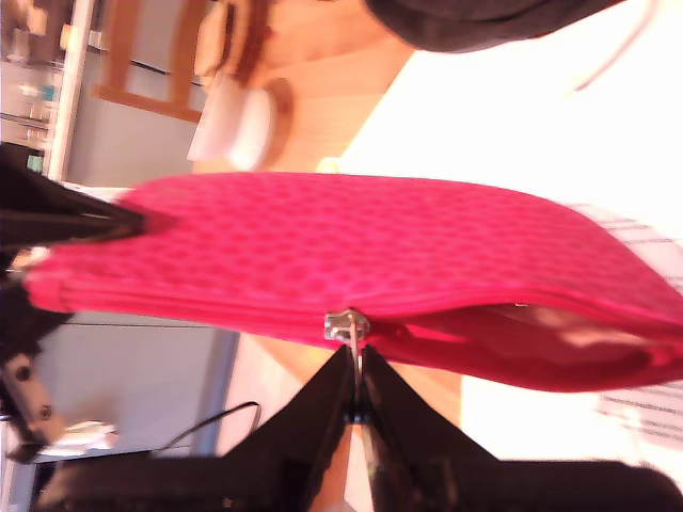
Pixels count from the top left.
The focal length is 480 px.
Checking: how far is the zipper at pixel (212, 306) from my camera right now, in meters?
0.146 m.
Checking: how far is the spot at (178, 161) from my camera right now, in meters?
2.059 m.
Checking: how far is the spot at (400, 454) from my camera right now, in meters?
0.079 m.
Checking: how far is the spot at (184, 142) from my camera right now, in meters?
2.050 m.
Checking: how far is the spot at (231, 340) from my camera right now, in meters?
2.255 m.
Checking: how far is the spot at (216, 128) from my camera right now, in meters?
0.662 m.
